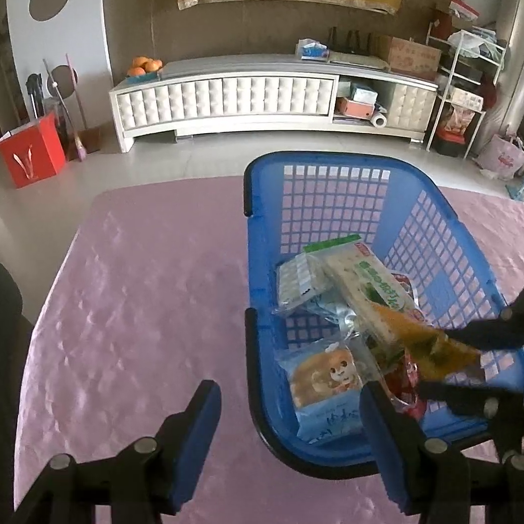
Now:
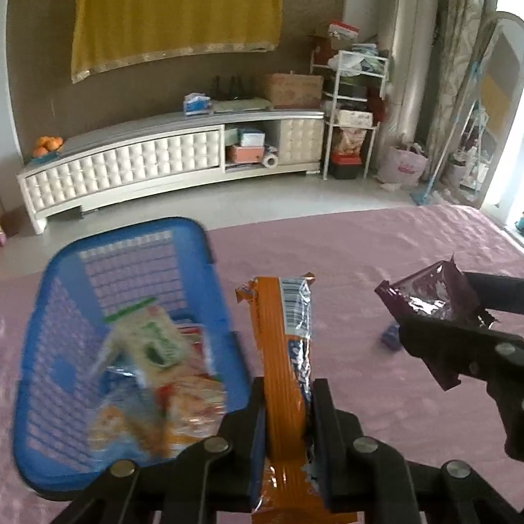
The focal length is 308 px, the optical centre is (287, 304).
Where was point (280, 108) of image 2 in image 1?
[397, 71]
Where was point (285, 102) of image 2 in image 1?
[403, 67]
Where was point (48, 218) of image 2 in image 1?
[136, 139]
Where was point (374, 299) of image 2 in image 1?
[520, 286]
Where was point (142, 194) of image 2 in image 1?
[244, 128]
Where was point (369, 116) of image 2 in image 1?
[480, 100]
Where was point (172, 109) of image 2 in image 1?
[284, 51]
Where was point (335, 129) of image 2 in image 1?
[446, 104]
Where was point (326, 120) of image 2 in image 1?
[439, 93]
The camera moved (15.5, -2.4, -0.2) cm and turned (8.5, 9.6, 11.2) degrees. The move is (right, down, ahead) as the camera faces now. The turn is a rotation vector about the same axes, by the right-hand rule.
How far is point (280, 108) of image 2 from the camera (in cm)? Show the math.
Same point in image 1: (397, 71)
Lens distortion: too large to triangulate
Estimated depth ~ 137.3 cm
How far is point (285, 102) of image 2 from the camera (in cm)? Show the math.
Same point in image 1: (403, 67)
Lens distortion: too large to triangulate
Estimated depth ~ 136.3 cm
